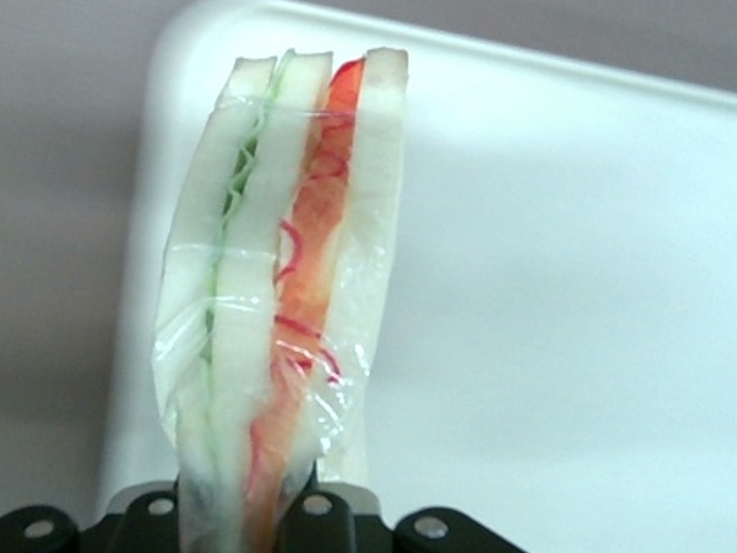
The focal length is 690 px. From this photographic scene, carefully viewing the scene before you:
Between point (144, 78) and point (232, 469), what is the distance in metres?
0.179

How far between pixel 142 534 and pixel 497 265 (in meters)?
0.216

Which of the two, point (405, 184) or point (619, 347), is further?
point (619, 347)

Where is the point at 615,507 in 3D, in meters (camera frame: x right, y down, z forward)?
(0.121, 0.113, 0.355)

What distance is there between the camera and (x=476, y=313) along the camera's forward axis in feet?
1.004

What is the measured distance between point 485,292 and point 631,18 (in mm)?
126

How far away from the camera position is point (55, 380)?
281 millimetres

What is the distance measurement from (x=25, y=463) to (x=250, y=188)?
0.221 m

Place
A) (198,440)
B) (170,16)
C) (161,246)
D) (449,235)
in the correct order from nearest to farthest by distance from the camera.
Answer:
(198,440), (170,16), (161,246), (449,235)

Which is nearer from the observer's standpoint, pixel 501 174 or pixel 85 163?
pixel 85 163

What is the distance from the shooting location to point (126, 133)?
0.833 feet

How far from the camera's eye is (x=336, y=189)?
0.139 metres

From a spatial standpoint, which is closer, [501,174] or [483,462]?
[501,174]

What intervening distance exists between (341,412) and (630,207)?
21.7 centimetres

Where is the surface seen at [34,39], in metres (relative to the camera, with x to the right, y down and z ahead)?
(-0.123, -0.087, 0.237)

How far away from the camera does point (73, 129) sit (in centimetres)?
25.0

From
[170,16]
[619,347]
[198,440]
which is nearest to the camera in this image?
[198,440]

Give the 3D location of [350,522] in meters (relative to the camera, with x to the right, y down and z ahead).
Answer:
(-0.003, 0.041, 0.117)

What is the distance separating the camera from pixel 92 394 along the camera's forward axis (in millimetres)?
286

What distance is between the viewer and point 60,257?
265 mm

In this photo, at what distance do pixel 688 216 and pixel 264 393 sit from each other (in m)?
0.249

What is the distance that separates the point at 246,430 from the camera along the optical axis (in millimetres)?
121

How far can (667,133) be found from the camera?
0.969ft
